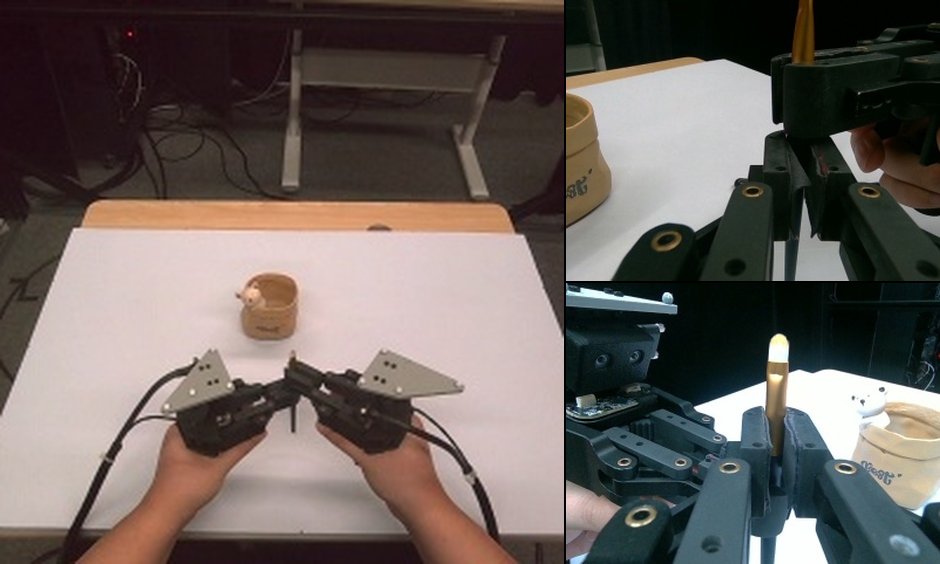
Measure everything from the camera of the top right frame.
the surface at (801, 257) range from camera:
0.192 m
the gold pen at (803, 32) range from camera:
0.086 m
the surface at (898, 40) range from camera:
0.133 m
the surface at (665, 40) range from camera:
2.244 m
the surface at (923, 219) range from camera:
0.242 m
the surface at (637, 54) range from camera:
2.091 m
